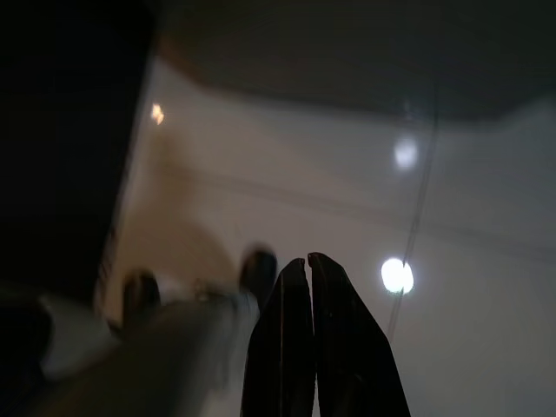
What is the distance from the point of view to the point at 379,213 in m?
0.608

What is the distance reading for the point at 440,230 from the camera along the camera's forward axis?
23.50 inches

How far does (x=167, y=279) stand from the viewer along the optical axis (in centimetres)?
64.6

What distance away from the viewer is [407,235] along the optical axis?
60.0cm

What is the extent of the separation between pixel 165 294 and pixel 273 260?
213 millimetres

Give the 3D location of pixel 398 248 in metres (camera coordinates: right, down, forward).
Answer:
(0.205, 0.074, 0.600)

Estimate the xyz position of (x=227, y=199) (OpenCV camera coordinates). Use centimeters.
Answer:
(-9.4, -0.9, 65.0)

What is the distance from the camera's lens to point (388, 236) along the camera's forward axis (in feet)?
1.978

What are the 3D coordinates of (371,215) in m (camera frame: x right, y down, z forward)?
(0.161, 0.018, 0.609)

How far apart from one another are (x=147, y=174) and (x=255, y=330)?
0.648 meters

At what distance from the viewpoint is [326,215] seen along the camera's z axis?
618 mm

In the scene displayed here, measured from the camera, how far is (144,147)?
678 millimetres

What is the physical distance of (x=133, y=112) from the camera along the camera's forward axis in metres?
0.689

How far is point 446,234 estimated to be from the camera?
59.6cm
